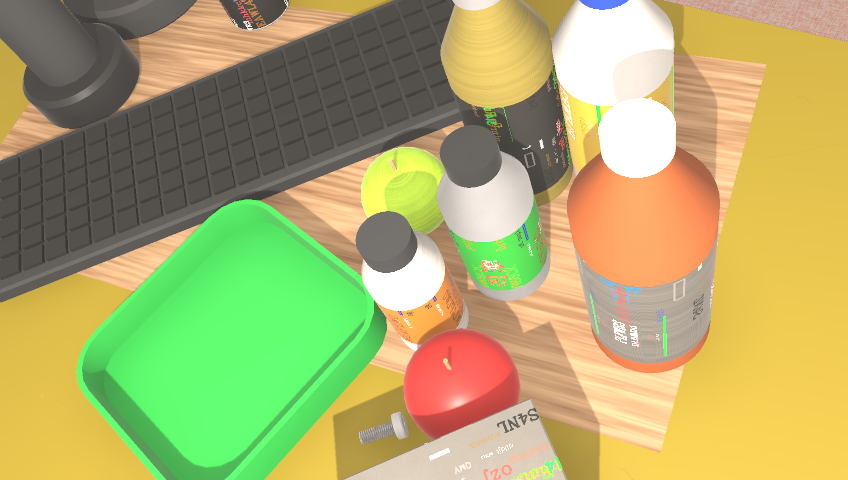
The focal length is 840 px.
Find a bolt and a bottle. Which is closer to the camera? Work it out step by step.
Bolt: at (386, 429), depth ≈ 48.7 cm
Bottle: at (492, 215), depth ≈ 44.1 cm
Compare the depths: 44.1 < 48.7
Closer: bottle
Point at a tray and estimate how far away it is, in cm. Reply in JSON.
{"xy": [231, 348], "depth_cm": 54.9}
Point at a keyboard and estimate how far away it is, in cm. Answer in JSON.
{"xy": [224, 142], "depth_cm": 62.2}
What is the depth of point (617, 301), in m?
0.404
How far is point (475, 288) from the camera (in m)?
0.529
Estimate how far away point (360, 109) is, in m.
0.604
